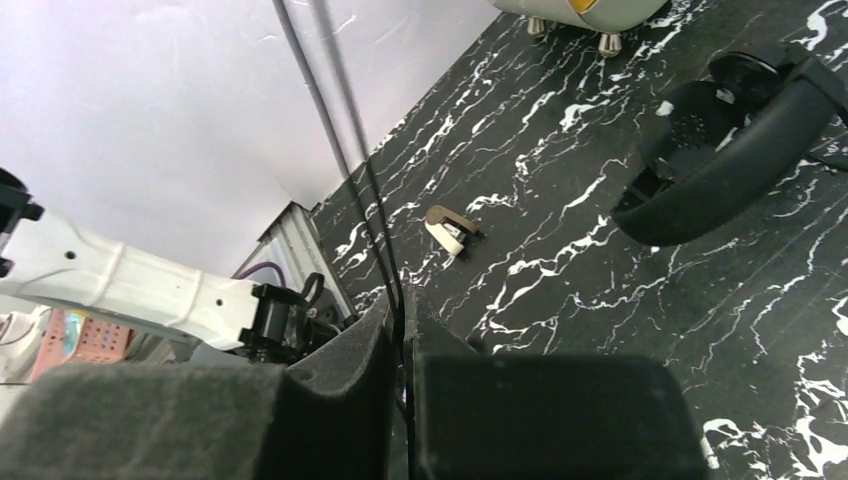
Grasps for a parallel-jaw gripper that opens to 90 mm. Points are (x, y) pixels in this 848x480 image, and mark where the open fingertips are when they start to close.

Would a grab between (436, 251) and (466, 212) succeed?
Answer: Yes

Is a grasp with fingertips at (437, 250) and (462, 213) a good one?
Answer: Yes

